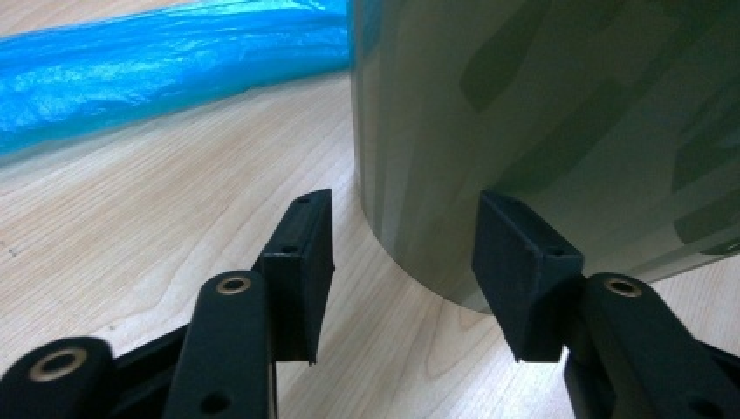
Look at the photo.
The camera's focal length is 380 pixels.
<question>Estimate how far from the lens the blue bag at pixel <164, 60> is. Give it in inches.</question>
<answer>8.8 inches</answer>
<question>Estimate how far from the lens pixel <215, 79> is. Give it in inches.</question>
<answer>9.1 inches</answer>
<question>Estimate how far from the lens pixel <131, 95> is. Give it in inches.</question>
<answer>8.3 inches</answer>
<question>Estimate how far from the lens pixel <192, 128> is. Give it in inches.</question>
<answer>8.9 inches</answer>
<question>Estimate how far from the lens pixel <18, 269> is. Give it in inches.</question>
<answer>6.9 inches</answer>
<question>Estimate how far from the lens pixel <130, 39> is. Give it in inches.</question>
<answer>9.2 inches</answer>
